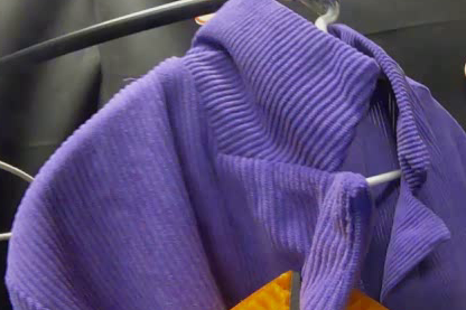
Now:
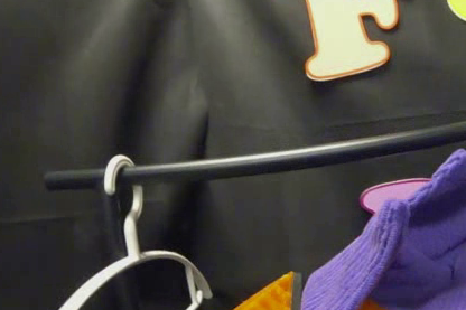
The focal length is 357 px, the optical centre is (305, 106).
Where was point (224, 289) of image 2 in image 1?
hidden
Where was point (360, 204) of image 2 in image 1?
hidden
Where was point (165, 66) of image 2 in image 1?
[61, 28]
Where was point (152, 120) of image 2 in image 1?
[44, 73]
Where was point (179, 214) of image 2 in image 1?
hidden
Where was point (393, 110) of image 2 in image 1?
hidden
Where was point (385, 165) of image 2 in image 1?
hidden
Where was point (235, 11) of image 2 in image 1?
out of view
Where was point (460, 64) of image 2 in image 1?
out of view
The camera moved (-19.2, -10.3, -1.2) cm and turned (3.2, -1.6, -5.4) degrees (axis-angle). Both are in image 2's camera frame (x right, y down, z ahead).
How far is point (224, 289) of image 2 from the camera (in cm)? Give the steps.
In image 1: hidden, so can't triangulate
Depth by eye ≈ 53.8 cm
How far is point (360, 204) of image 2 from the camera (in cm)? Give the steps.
In image 1: hidden, so can't triangulate
Depth by eye ≈ 61.5 cm
